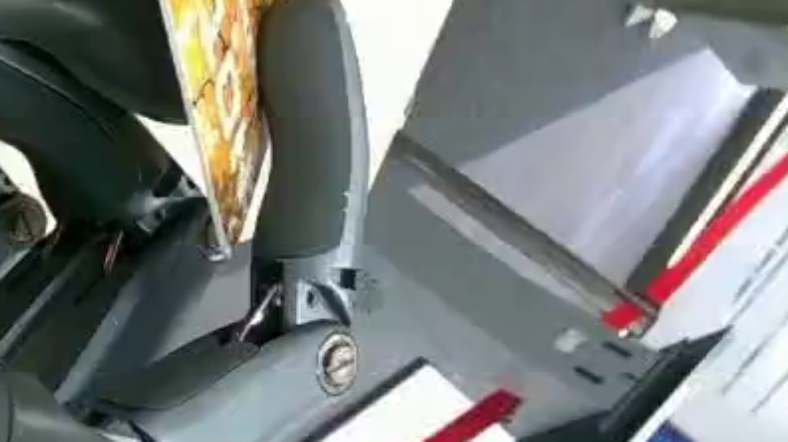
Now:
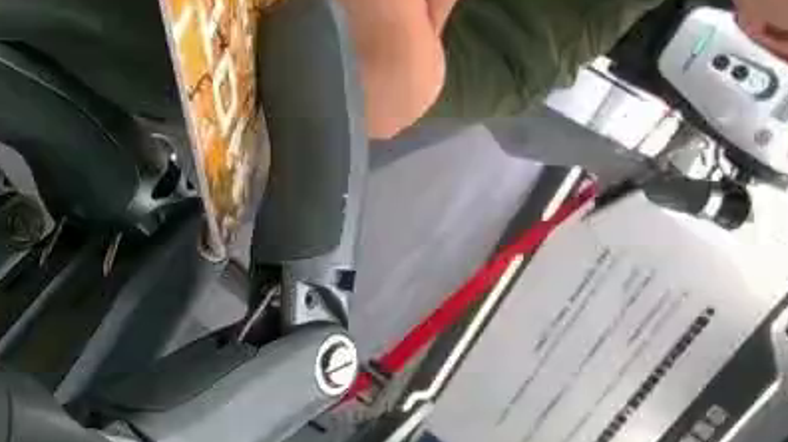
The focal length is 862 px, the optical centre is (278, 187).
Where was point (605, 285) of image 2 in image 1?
out of view
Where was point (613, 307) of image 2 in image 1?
out of view
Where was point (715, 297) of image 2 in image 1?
out of view
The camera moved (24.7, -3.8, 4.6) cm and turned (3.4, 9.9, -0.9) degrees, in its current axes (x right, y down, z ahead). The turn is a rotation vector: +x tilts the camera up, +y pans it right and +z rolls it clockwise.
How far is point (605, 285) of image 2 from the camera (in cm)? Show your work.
Match in image 1: out of view, so can't triangulate
Depth ≈ 681.7 cm
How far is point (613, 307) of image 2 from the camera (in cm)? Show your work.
Match in image 1: out of view, so can't triangulate
Depth ≈ 681.2 cm
